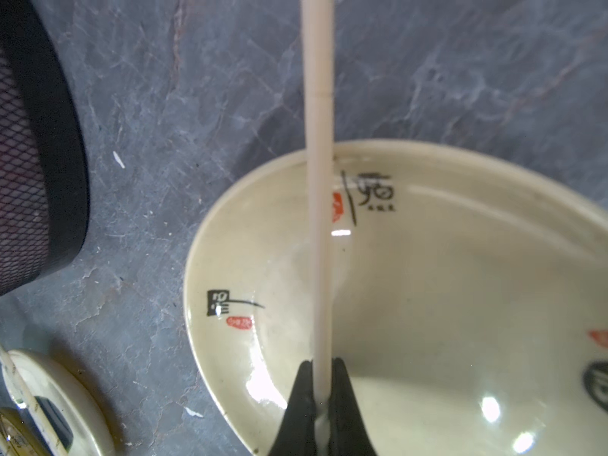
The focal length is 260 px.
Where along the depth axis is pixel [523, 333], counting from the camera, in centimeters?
That's 6.8 cm.
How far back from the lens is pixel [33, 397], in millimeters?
Around 246 mm.
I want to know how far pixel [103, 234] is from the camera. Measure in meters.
Approximately 0.156 m.
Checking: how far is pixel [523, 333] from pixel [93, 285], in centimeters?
About 23.0 cm.
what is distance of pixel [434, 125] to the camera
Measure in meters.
Close to 0.067 m.
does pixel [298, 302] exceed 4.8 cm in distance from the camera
yes
